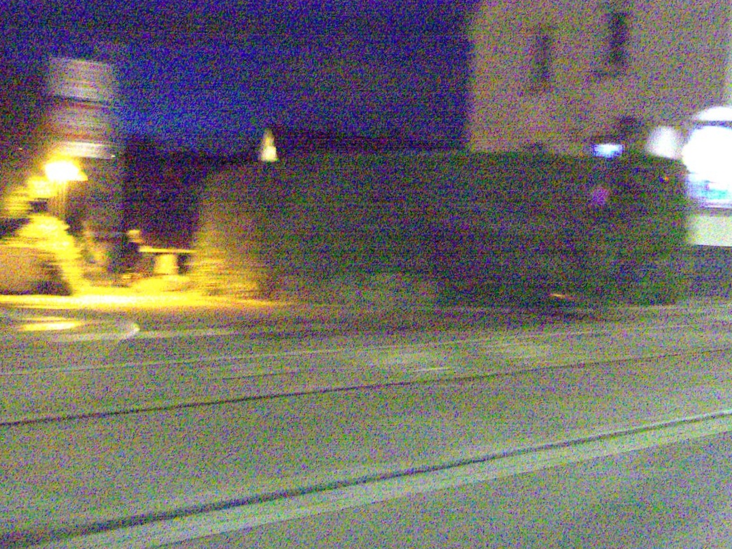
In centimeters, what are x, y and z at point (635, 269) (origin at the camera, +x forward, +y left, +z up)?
(1189, -489, 9)

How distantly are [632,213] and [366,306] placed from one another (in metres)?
5.08

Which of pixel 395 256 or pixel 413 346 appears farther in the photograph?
pixel 395 256

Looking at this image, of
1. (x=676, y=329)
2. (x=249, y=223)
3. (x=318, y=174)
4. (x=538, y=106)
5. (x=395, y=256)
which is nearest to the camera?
(x=676, y=329)

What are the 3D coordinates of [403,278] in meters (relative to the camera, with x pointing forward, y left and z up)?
(12.33, -0.71, -0.07)

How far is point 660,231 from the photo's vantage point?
40.0 ft

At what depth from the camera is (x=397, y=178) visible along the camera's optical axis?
1226 centimetres

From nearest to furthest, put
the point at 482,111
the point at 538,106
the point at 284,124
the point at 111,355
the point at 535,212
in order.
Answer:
the point at 111,355 → the point at 535,212 → the point at 538,106 → the point at 482,111 → the point at 284,124

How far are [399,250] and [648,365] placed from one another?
5.76 meters

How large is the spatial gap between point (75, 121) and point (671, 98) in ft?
39.5

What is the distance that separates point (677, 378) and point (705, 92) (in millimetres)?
9362

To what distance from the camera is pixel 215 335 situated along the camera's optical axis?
7.96m

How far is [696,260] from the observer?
14.2 meters

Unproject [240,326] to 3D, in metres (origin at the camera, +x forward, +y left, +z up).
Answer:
(8.70, 1.59, -0.64)

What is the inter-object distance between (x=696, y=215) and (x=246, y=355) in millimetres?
11314

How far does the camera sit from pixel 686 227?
12608 millimetres

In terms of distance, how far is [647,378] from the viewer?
6.69 m

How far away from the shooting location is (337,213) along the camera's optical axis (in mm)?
12843

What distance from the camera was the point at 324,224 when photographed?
43.0 feet

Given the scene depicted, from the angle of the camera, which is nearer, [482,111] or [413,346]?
[413,346]

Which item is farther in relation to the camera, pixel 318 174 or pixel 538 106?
pixel 538 106

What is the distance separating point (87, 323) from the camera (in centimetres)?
866

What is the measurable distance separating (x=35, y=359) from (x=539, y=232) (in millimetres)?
7903
